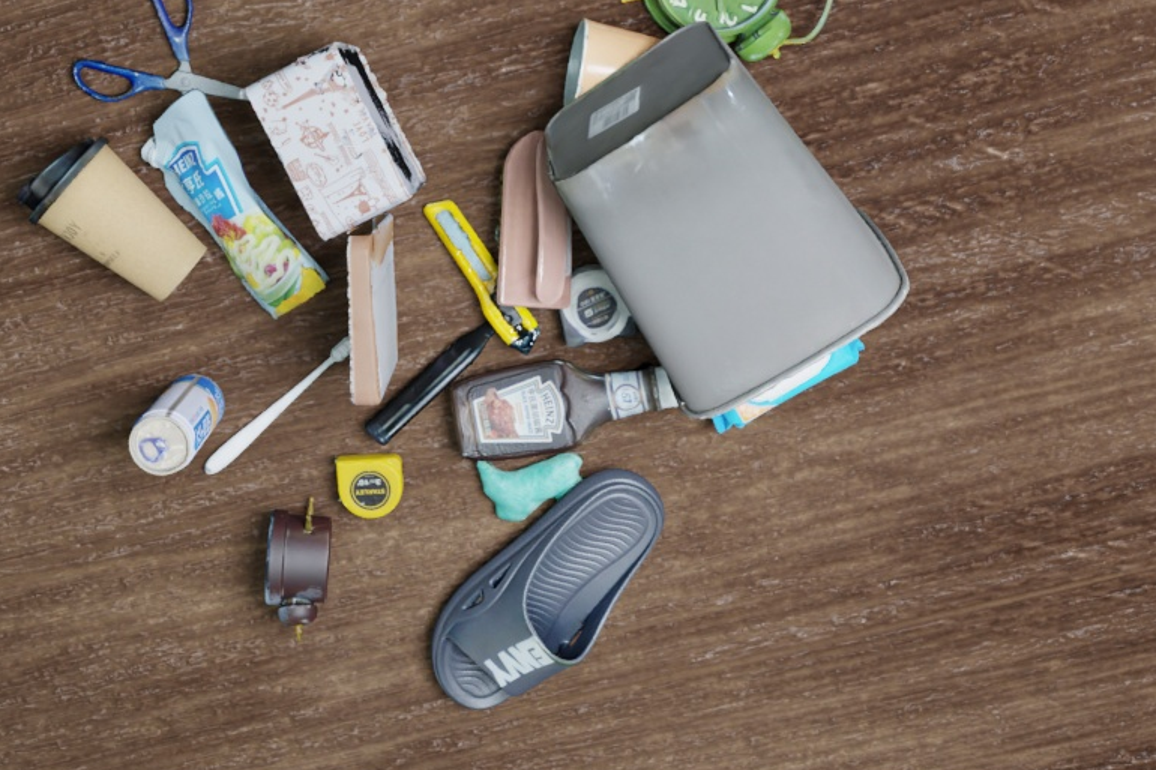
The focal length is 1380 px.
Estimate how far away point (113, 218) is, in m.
1.09
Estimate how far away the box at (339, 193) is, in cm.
108.8
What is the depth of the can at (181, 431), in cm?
114.8
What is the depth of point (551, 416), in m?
1.15
